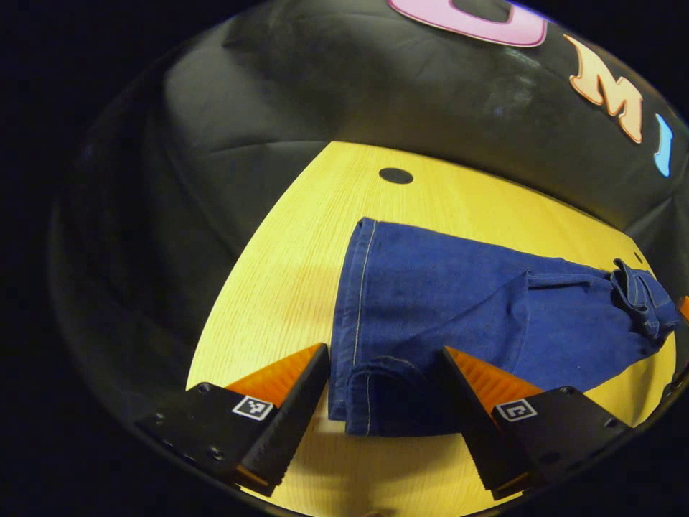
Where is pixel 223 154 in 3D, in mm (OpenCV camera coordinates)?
(-273, -251, 400)

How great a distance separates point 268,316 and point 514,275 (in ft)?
0.727

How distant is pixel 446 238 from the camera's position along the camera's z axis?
0.208 metres

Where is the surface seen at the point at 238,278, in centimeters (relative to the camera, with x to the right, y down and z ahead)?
(-8.8, 1.8, 17.6)

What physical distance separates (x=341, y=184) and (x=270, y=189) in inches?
11.63

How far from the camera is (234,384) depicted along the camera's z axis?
85 mm

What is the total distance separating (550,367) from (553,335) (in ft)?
0.121

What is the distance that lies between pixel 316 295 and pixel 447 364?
10.5cm

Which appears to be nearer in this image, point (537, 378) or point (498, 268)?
point (537, 378)

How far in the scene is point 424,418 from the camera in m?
0.098

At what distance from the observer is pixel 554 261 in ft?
0.639

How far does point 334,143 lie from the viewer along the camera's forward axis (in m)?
0.411

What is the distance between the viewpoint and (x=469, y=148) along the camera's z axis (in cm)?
35.7

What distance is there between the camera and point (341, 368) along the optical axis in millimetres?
127

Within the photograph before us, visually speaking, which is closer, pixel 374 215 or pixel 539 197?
pixel 374 215

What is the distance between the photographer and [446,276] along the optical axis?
0.176 m

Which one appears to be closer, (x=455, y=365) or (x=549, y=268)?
(x=455, y=365)
